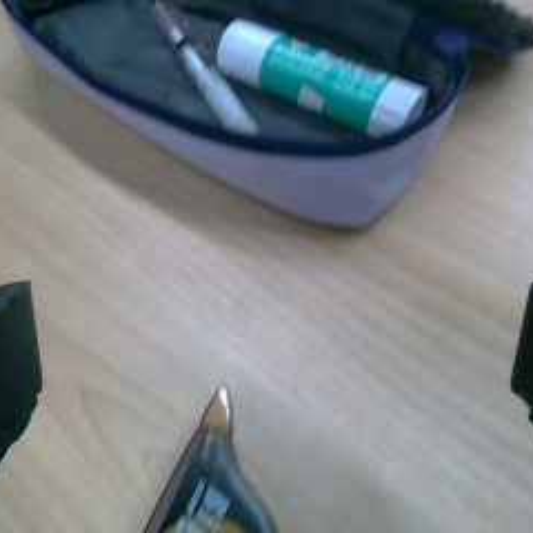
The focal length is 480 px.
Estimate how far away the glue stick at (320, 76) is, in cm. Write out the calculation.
Real span ≈ 2.6 cm
Opposite edges: (308, 110), (330, 52)
Span in the image = √((330 - 308)² + (110 - 52)²) = 62 px
Distance = focal length · real span / span in the image = 480 · 2.6 / 62 = 20.1 cm
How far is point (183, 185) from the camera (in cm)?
21.4
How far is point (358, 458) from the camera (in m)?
0.149
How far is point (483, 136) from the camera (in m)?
0.223
